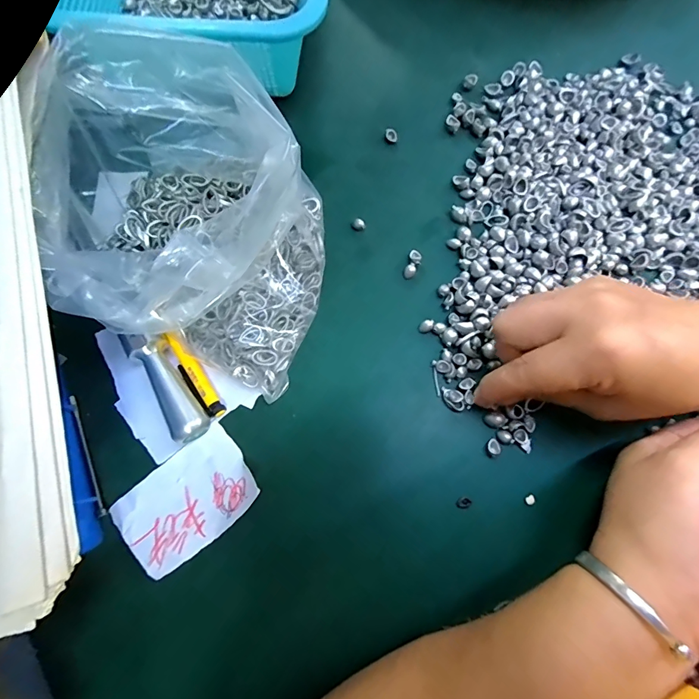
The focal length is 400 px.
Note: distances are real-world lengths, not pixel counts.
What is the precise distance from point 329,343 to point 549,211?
182 mm

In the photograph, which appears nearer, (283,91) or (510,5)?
(283,91)

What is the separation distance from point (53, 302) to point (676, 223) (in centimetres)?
39.0

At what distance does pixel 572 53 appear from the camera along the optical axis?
0.382 meters

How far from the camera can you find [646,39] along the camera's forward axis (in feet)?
1.287

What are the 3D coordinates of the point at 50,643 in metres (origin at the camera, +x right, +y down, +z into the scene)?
(-0.156, 0.153, 0.210)

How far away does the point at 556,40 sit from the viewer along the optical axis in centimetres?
37.3

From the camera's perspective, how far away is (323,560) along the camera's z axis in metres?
0.227

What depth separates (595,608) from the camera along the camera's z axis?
0.164 metres

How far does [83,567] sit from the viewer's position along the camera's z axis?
0.220 m

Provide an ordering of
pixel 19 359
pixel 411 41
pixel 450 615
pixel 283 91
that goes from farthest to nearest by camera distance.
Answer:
pixel 411 41 > pixel 283 91 > pixel 450 615 > pixel 19 359

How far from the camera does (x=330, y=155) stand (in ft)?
0.997

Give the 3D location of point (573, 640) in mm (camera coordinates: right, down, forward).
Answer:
(90, 117, 162)

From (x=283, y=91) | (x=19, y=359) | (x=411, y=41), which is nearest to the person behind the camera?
(x=19, y=359)

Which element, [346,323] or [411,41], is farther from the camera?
[411,41]

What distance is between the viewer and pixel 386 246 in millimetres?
282

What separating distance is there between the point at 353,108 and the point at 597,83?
195 mm

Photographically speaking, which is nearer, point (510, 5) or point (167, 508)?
point (167, 508)

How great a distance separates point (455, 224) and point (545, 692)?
26.0 centimetres

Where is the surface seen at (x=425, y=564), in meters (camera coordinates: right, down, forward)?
(0.043, 0.121, 0.227)

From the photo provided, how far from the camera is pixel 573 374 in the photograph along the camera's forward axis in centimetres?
19.1

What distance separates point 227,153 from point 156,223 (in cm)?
5.8

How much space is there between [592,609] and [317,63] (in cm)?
40.1
